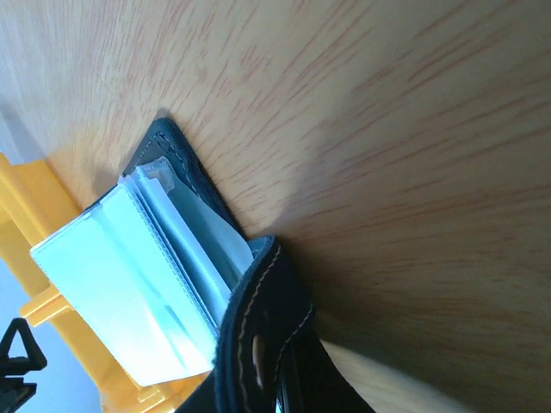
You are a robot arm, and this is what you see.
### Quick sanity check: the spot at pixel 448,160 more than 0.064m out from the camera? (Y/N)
N

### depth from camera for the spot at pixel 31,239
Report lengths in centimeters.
27.2cm

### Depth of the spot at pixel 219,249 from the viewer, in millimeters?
90mm

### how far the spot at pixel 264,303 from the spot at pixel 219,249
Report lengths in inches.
1.1in

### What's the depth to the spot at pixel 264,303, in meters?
0.066m

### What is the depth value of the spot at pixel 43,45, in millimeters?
133mm

